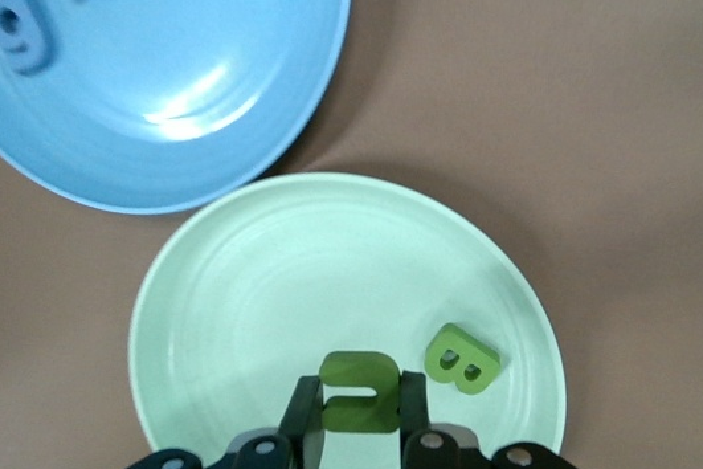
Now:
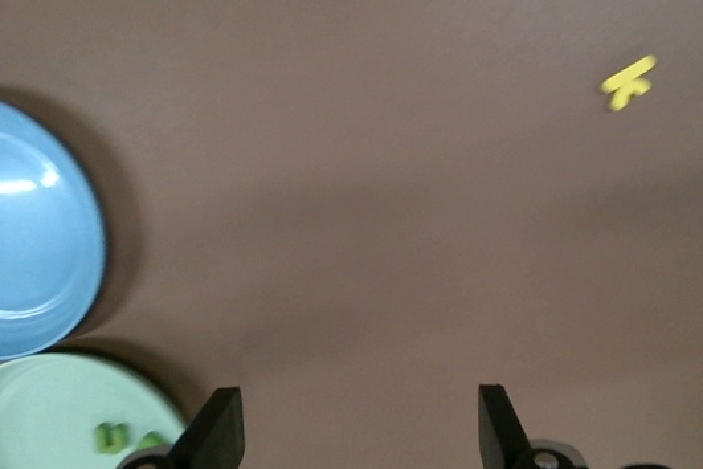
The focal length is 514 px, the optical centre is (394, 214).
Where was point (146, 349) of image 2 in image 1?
[423, 168]
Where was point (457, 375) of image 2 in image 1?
out of view
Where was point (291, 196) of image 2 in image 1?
out of view
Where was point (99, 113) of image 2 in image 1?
out of view
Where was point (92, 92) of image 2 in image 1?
out of view
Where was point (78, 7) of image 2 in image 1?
out of view
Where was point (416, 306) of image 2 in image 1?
out of view
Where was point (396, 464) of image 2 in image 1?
out of view
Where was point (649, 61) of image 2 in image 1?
out of view
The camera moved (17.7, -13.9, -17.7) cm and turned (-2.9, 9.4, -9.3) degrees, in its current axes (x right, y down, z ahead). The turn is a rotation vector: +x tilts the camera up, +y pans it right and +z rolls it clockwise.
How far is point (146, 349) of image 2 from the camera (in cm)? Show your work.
Match in image 1: (423, 168)
Lens distortion: small
Corrected for the turn = (423, 168) rotated by (2.9, -9.4, 9.3) degrees = (348, 140)
Disparity in y = 140 - 349 = -209 px
Pixels from centre = 140 - 214 = -74 px
Depth = (focal length · move down - pixels from centre · move ahead) / disparity = (514 · (-13.9) - (-74) · (-17.7)) / (-209) = (-7144.6 - 1309.8) / (-209) = -8454.4 / (-209) = 40.5 cm
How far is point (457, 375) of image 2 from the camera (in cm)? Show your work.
Match in image 1: out of view, so can't triangulate
Estimated depth ≈ 39.8 cm
